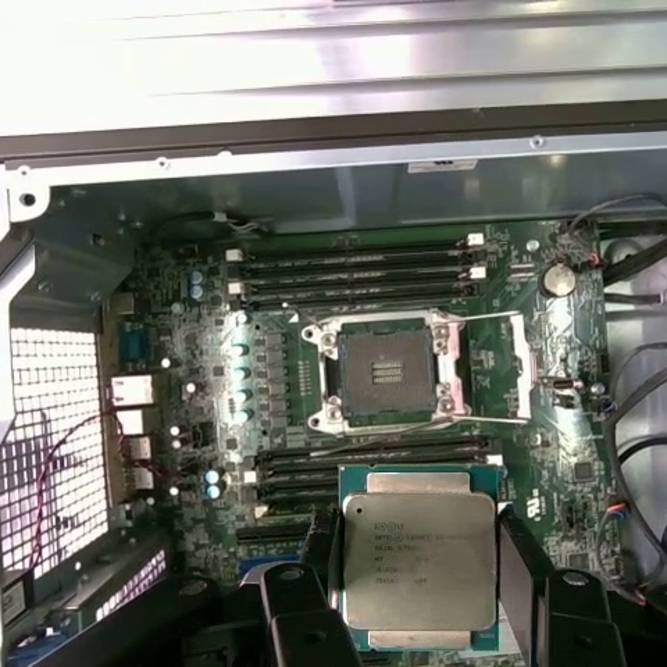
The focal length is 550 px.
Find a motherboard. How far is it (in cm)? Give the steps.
Location: (309, 353)
Edges: (162, 408), (606, 391)
Size in pixels = sqrt((606 - 162)^2 + (408 - 391)^2) = 444 px
Physical size: about 28.1 cm
Distance = focal length * physical size / size in pixels = 550 * 28.1 / 444 = 34.8 cm
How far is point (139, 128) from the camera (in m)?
0.20
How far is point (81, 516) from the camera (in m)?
0.28
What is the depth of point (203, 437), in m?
0.34
